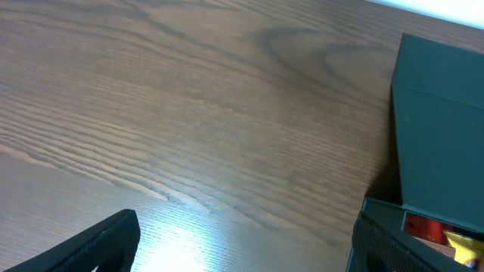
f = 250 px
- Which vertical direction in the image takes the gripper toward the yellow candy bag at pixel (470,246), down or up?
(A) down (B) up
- A
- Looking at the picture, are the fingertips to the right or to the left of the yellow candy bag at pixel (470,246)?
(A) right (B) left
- B
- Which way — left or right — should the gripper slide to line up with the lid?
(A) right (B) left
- A
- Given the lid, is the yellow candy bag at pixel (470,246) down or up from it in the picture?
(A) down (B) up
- A
